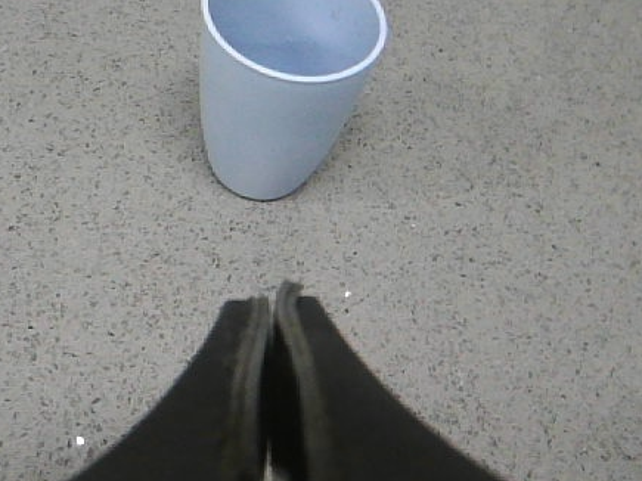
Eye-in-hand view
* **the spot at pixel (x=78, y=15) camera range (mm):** 404
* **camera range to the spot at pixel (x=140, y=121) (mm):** 375
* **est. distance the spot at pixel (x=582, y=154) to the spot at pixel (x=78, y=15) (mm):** 304
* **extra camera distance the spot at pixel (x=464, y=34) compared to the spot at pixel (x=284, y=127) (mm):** 166
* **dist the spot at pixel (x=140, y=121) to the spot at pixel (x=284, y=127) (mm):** 111
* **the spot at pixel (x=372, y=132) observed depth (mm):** 407
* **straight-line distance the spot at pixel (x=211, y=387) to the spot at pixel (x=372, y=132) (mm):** 329
